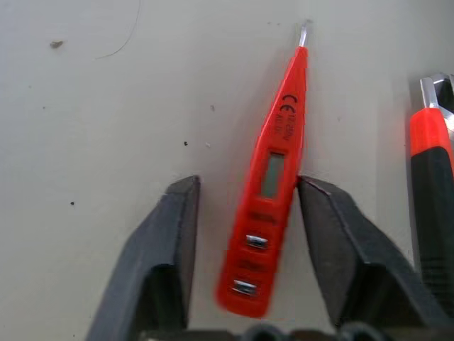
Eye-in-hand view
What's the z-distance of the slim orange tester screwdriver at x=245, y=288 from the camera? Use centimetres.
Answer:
9.1
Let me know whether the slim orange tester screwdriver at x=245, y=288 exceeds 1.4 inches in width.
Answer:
no
